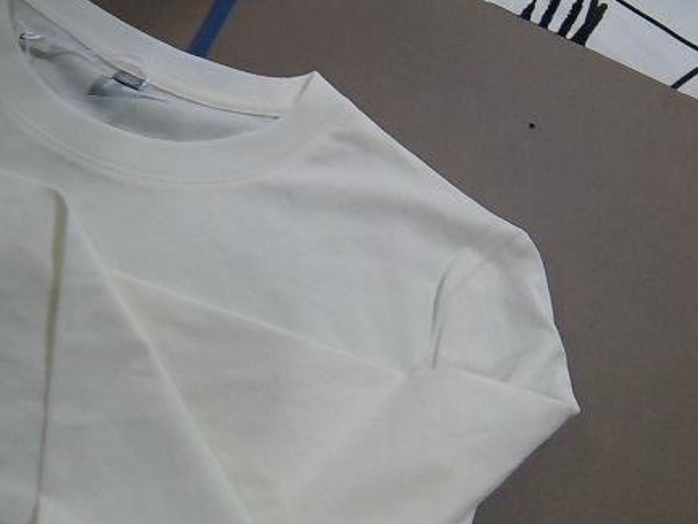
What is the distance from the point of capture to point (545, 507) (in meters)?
0.342

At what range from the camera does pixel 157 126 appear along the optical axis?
14.09 inches

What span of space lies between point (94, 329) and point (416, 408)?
0.146 meters

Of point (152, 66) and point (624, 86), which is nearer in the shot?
point (152, 66)

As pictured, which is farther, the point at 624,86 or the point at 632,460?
the point at 624,86

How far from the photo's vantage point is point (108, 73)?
1.187 ft

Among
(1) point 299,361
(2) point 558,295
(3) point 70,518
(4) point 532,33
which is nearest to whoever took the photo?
(3) point 70,518

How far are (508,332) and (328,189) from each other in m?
0.113

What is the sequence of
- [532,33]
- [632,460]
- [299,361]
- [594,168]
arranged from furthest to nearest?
1. [532,33]
2. [594,168]
3. [632,460]
4. [299,361]

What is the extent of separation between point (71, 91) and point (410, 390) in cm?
21.5

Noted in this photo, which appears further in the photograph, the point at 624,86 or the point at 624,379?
the point at 624,86

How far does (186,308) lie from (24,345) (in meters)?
0.069

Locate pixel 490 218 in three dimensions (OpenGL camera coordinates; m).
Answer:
(0.072, 0.022, -0.391)

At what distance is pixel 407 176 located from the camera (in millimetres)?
392

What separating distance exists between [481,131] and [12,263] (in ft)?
0.847

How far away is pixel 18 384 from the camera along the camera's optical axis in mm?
286

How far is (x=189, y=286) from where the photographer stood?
0.329 m

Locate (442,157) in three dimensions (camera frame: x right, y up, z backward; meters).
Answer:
(0.050, 0.056, -0.410)

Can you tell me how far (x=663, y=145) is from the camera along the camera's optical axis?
46.7cm

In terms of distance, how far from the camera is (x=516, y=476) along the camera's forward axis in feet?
1.127

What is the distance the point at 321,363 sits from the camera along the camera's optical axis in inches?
13.16

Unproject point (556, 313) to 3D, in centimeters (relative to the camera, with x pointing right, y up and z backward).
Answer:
(10.5, -2.7, -39.0)

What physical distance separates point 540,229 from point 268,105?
0.159 meters
